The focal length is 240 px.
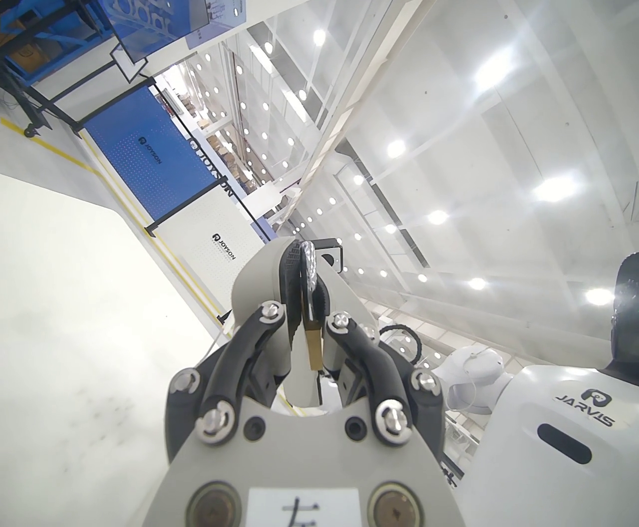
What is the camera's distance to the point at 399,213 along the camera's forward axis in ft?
17.550

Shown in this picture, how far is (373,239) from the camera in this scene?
6796 mm

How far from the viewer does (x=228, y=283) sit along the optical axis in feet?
8.559

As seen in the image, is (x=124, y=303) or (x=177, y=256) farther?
(x=177, y=256)

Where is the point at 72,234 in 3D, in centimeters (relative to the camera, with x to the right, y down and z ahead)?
(-41.5, -5.1, 39.1)

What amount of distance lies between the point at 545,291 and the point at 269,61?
7.326 m

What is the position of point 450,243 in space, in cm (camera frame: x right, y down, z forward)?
(275.0, -40.4, 461.5)

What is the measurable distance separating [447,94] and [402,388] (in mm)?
4194

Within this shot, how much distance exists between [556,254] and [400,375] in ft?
15.226

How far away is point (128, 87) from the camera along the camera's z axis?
2.285 metres

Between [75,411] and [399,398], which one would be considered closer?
[399,398]

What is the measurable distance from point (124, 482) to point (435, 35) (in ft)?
15.066

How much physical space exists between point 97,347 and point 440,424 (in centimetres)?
40.0

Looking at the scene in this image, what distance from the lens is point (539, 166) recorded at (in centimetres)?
268.0

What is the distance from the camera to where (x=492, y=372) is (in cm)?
54.1

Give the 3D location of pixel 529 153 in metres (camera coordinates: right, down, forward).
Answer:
(2.668, -1.336, 2.708)

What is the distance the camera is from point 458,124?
10.234 feet

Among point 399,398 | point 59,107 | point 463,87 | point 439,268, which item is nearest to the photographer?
point 399,398

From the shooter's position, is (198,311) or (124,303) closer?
(124,303)

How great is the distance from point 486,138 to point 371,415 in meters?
4.041

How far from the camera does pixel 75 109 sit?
215.6cm

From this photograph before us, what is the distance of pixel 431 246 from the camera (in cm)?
517.1

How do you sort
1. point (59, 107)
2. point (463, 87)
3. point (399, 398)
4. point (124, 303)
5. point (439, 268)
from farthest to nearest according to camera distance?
point (439, 268) → point (463, 87) → point (59, 107) → point (124, 303) → point (399, 398)
